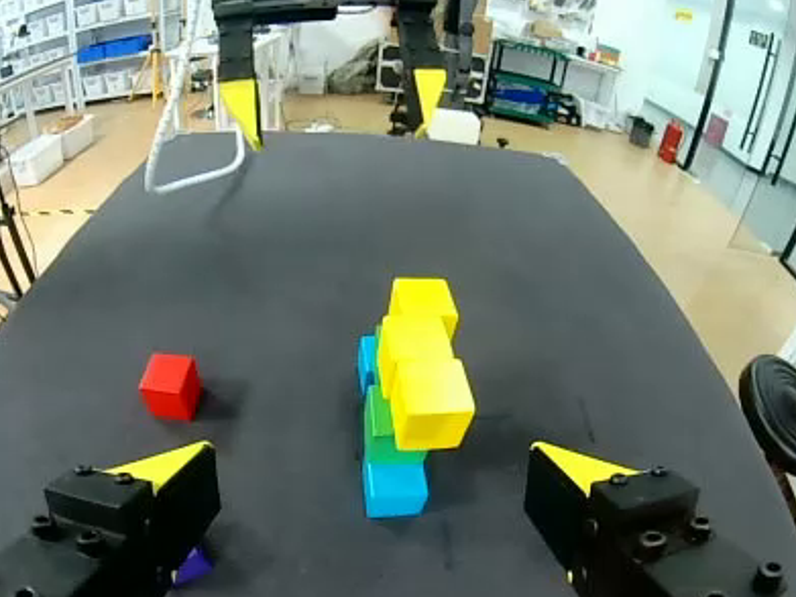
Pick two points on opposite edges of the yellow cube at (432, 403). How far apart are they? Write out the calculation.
Physical size ~ 4.0 cm
Opposite edges: (432, 359), (432, 449)
Apparent size = 449 - 359 = 90 px
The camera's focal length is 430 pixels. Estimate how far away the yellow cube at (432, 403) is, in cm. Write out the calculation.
Depth = focal length * physical size / apparent size = 430 * 4.0 / 90 = 19.1 cm
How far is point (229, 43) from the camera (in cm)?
19.9
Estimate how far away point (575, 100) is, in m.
3.867
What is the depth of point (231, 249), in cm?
39.4
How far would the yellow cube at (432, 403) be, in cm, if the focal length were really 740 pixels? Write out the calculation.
Depth = focal length * physical size / apparent size = 740 * 4.0 / 90 = 32.9 cm
